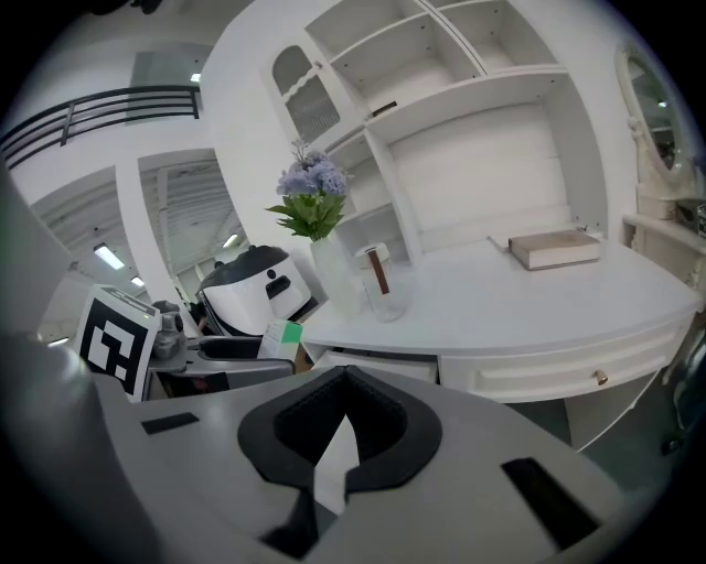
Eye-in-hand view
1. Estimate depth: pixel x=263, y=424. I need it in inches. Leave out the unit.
1.8
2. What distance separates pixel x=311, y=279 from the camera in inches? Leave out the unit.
45.7
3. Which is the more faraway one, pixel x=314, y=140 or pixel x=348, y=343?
pixel x=314, y=140
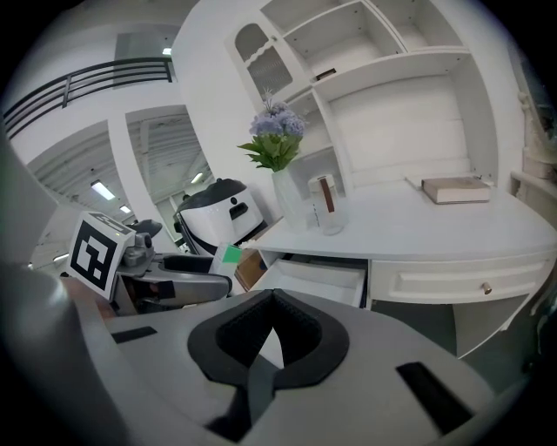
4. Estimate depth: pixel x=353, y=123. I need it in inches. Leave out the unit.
20.6
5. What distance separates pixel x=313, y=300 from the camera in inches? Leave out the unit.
3.3
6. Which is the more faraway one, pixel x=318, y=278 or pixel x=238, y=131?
pixel x=238, y=131
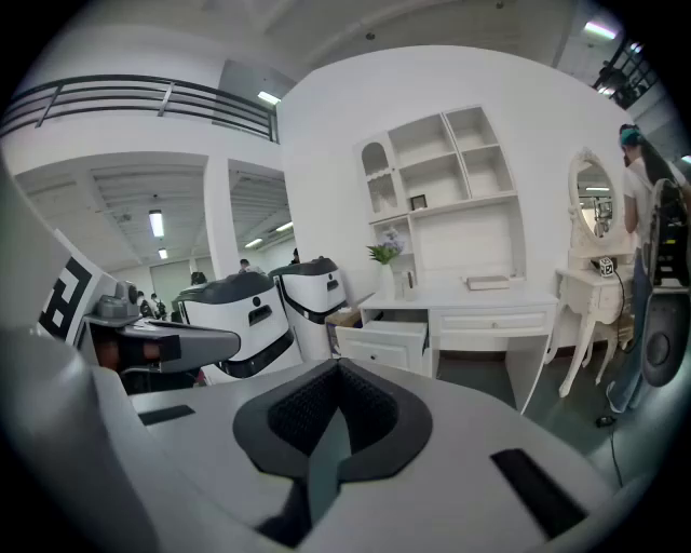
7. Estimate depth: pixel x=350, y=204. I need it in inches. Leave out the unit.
56.6
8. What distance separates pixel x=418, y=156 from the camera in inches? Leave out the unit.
40.2
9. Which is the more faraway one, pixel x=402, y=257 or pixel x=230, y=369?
pixel x=402, y=257
